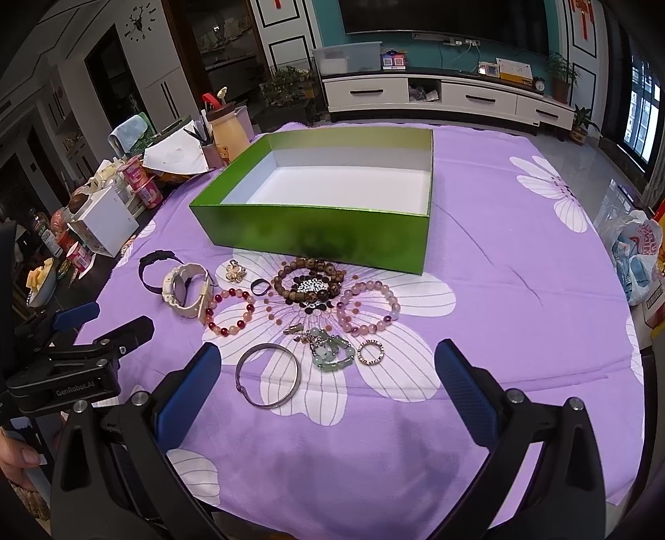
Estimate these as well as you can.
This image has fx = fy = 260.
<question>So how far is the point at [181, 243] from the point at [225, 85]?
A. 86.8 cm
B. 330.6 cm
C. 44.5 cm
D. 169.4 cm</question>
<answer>B</answer>
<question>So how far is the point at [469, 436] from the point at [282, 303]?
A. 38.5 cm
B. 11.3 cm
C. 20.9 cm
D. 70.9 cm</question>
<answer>C</answer>
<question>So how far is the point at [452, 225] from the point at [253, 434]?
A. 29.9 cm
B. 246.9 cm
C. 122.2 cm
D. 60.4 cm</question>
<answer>A</answer>
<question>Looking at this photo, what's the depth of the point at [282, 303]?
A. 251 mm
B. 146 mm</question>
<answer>A</answer>
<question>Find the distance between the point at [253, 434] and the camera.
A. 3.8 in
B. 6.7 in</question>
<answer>B</answer>
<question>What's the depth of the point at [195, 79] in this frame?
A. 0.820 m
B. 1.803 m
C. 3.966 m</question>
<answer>B</answer>
